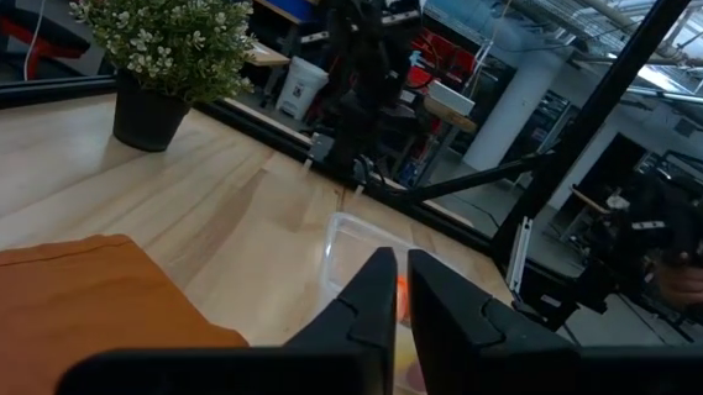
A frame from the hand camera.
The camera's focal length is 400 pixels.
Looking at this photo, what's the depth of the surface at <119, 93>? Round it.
I'd say 0.48 m.

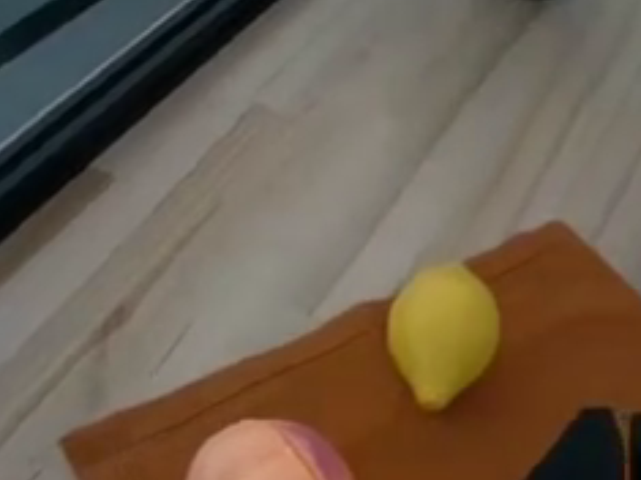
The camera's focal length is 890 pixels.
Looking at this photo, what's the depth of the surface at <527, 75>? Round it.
I'd say 0.49 m.

